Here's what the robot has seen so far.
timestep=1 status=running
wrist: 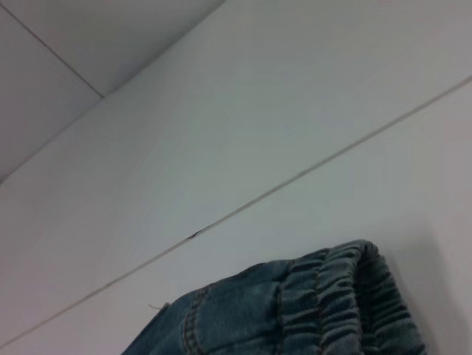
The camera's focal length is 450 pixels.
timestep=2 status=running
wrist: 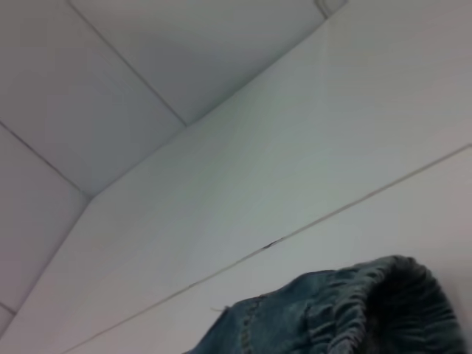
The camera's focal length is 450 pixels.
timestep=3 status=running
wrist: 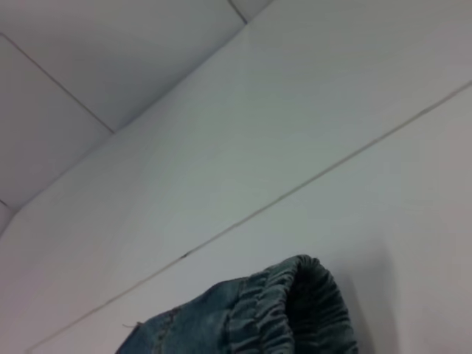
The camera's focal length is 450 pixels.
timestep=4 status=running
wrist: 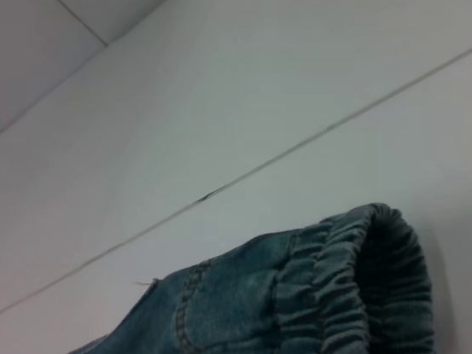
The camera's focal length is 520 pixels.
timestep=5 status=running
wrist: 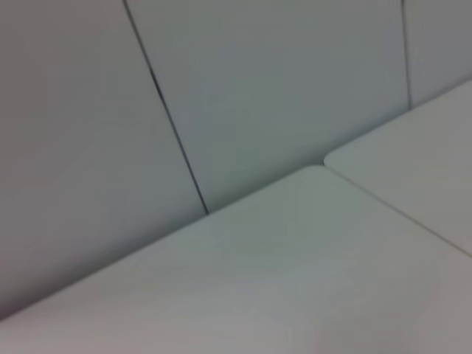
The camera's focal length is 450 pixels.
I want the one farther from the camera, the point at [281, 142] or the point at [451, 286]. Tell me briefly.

That would be the point at [281, 142].

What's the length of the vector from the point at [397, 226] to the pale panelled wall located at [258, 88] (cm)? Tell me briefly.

They're about 27 cm apart.

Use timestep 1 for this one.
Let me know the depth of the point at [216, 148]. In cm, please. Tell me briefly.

I'd say 48 cm.

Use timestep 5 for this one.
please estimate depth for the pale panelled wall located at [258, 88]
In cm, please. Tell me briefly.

Roughly 64 cm.

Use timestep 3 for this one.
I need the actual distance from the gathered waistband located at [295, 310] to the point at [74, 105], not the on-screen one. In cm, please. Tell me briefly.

The distance is about 85 cm.

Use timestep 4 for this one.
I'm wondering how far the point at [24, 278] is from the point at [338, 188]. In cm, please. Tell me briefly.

Best guess: 38 cm.

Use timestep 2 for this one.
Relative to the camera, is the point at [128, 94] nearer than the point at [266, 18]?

no

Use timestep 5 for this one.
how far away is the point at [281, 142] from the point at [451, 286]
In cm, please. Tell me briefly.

About 33 cm.

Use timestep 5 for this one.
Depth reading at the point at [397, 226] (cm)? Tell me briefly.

Estimated at 54 cm.

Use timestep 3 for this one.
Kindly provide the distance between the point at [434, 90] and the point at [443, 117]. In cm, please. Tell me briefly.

Around 4 cm, point to point.

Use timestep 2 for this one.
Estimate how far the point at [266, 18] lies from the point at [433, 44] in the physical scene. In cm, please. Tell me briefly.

About 42 cm apart.

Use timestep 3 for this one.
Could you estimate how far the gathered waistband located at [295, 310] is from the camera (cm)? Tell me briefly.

Estimated at 25 cm.

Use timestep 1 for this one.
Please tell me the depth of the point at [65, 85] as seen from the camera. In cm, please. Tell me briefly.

93 cm or so.

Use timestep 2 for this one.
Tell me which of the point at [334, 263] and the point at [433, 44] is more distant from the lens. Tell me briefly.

It would be the point at [433, 44].

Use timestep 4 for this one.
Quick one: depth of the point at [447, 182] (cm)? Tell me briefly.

About 26 cm.

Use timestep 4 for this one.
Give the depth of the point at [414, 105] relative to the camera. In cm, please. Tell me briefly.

31 cm, roughly.

